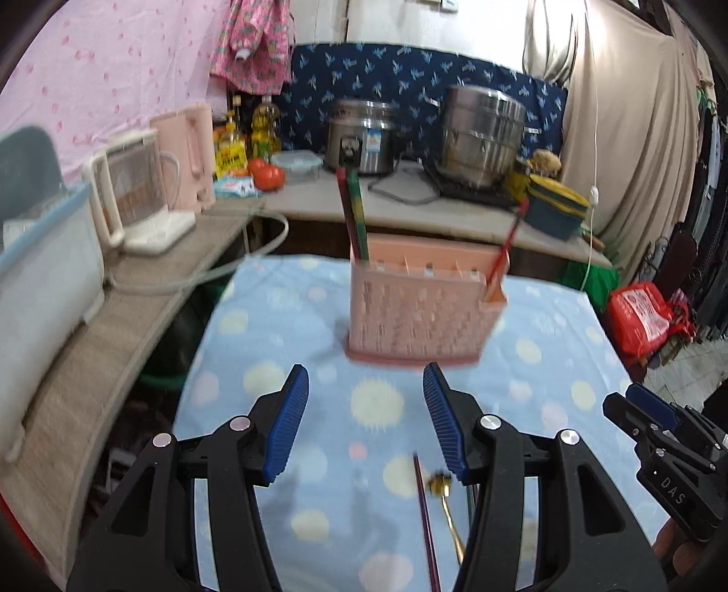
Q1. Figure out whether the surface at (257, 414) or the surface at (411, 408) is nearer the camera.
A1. surface at (257, 414)

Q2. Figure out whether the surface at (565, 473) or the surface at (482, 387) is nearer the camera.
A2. surface at (565, 473)

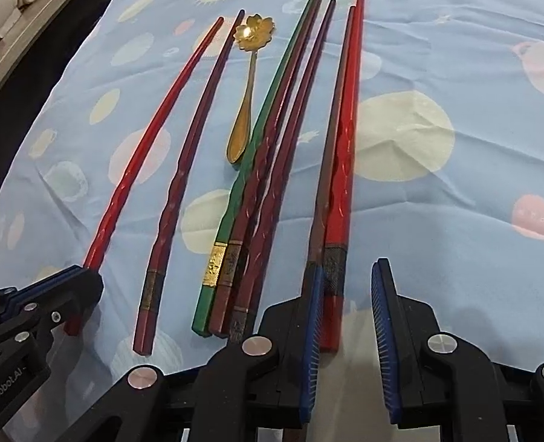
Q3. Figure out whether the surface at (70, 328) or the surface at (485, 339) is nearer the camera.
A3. surface at (485, 339)

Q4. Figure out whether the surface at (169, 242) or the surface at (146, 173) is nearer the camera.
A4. surface at (169, 242)

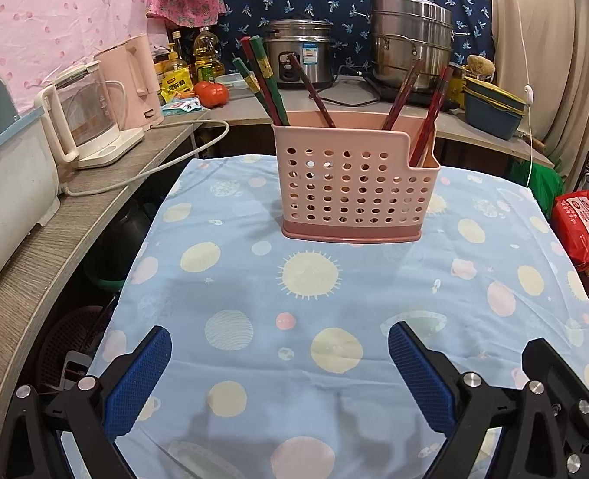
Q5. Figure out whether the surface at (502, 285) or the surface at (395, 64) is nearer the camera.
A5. surface at (502, 285)

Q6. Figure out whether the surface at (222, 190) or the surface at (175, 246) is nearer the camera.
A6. surface at (175, 246)

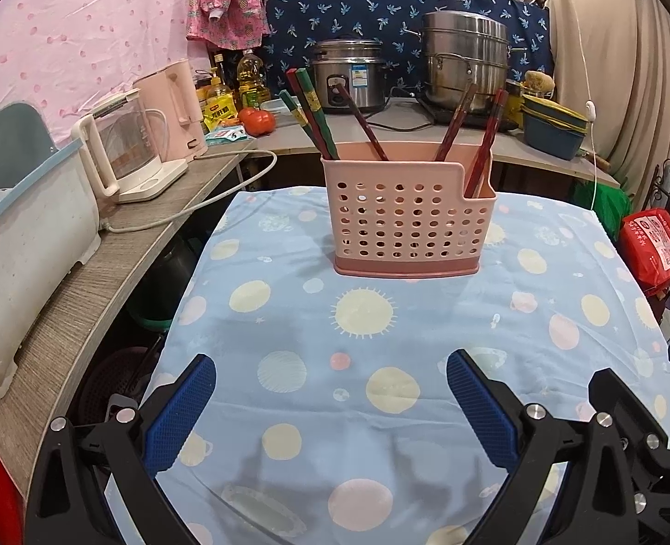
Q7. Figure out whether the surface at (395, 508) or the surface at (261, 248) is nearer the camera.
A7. surface at (395, 508)

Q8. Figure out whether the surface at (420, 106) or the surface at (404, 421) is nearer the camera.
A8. surface at (404, 421)

